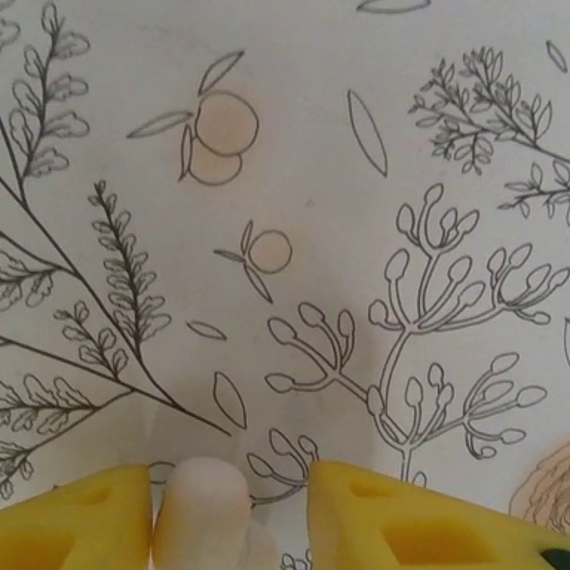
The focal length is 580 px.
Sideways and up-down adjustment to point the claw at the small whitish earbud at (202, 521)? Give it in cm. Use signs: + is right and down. [-0.5, 0.1]
